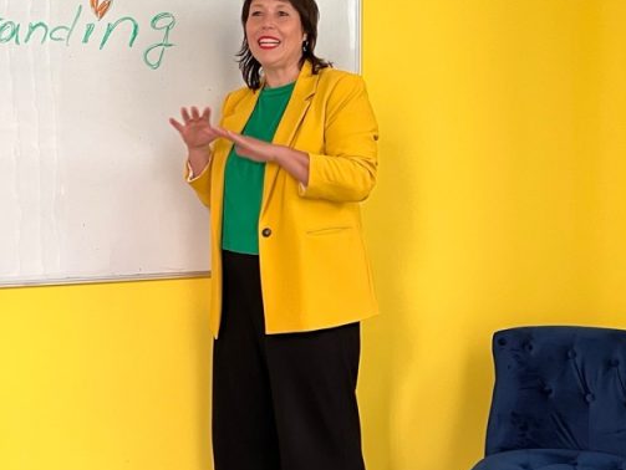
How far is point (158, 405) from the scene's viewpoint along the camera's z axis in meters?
2.69

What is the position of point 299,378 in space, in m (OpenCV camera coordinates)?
(-0.03, 0.34, 2.43)

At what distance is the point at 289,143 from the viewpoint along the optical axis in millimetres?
2375

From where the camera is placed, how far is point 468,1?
9.68ft

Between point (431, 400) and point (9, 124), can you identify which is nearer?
point (9, 124)

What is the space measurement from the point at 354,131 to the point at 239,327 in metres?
0.56

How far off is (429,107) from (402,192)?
253 millimetres

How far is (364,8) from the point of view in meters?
2.83

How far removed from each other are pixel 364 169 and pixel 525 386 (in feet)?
2.61

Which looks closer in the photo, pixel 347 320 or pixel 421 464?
pixel 347 320

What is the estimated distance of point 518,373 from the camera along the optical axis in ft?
9.00

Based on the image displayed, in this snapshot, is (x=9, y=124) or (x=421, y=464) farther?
(x=421, y=464)

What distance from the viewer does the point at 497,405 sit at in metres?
2.75

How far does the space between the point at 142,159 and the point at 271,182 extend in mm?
424

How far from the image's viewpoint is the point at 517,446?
2.71 metres

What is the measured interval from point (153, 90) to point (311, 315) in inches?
29.0

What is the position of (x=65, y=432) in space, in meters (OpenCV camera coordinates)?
(-0.64, 0.51, 2.59)

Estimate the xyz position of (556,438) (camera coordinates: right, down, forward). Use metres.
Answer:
(0.63, 0.53, 2.72)

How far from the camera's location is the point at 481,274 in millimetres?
3044

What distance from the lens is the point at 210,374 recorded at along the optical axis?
2735 mm

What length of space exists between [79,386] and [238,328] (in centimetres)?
46
